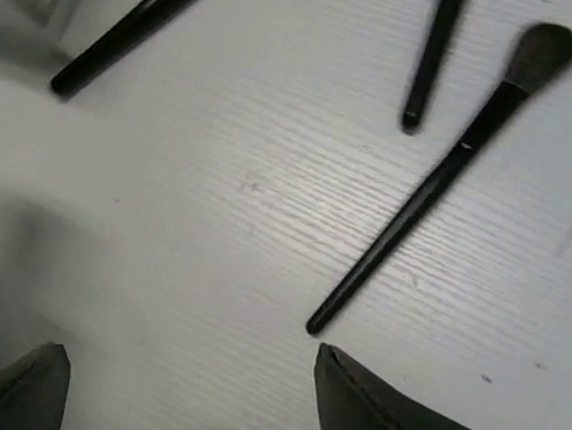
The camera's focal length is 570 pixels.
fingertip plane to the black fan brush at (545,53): 0.155 m.
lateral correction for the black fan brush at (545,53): Right.
